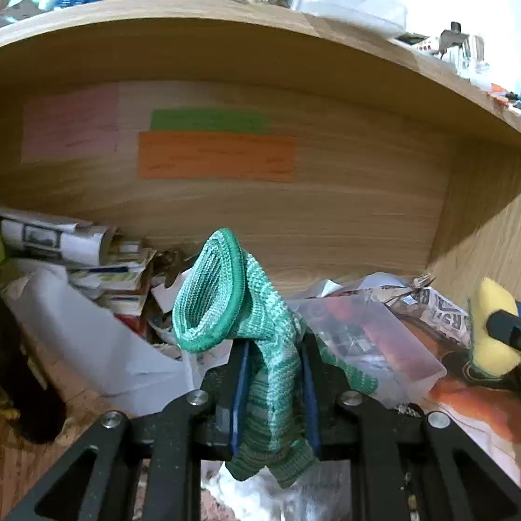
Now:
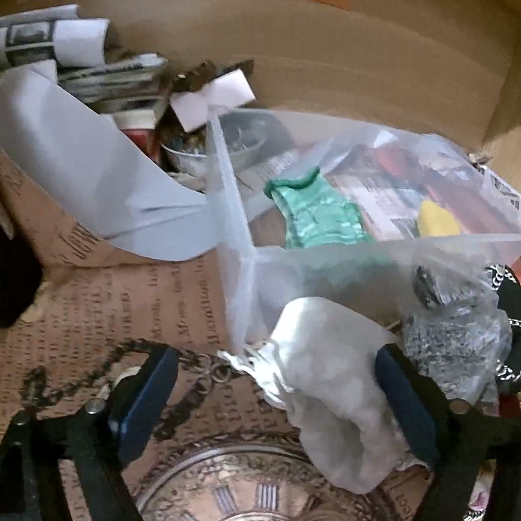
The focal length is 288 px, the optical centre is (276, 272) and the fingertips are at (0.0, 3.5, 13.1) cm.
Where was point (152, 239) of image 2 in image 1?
[146, 397]
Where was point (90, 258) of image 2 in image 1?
[103, 408]
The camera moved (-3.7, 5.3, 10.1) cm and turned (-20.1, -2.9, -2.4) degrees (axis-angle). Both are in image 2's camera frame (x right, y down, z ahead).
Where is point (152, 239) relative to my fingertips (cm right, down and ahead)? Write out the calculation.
In image 1: (146, 397)
Lens distortion: too large to triangulate
Depth by eye ≈ 19.4 cm
Right of the camera ≈ -9.0 cm
Down from the camera ≈ -2.3 cm
Offset = (right, down, depth) − fingertips = (-9.0, -2.3, 19.4) − (0.0, 3.5, 13.1) = (-9.0, -5.8, 6.3) cm
If I closed now, would that point be between the fingertips? no
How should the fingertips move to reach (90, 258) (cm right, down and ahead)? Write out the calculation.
In image 1: (103, 408)
Lens distortion: too large to triangulate
Depth by eye ≈ 15.6 cm
Right of the camera ≈ -11.9 cm
Down from the camera ≈ -0.9 cm
Offset = (right, down, depth) − fingertips = (-11.9, -0.9, 15.6) − (0.0, 3.5, 13.1) = (-11.9, -4.4, 2.5) cm
If I closed now, would that point be between the fingertips? no
